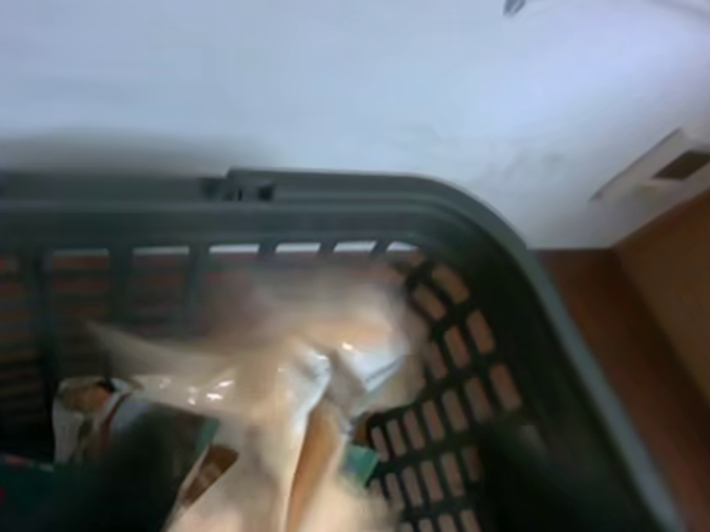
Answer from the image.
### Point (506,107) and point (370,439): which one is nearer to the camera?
Point (370,439) is closer.

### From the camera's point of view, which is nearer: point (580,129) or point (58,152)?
Point (58,152) is nearer the lens.

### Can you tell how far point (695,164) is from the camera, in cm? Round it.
Maybe 63 cm.

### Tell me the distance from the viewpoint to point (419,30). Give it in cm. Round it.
Maybe 35 cm.

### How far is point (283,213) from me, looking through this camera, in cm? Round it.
That's 24 cm.

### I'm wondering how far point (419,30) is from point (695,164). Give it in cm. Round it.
Estimated: 49 cm.

